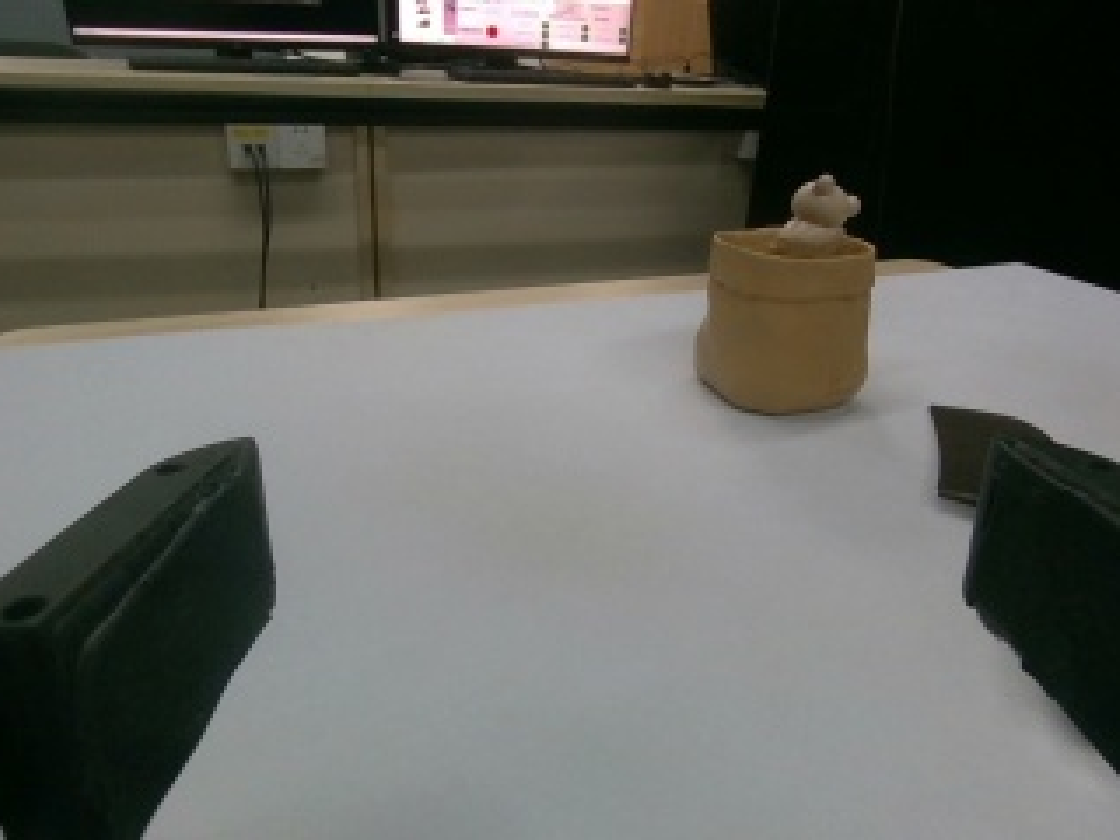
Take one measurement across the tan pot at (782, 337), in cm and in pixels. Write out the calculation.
Actual size ≈ 7.4 cm
Opposite edges: (710, 316), (867, 327)
Size in the image = √((867 − 710)² + (327 − 316)²) = 157 px
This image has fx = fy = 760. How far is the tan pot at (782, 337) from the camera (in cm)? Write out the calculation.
Depth = focal length × actual size / size in the image = 760 × 7.4 / 157 = 35.8 cm
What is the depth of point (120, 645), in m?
0.06
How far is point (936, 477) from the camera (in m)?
0.33
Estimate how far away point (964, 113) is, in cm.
119.0
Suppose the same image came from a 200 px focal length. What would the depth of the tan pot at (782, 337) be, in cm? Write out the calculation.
Depth = focal length × actual size / size in the image = 200 × 7.4 / 157 = 9.4 cm
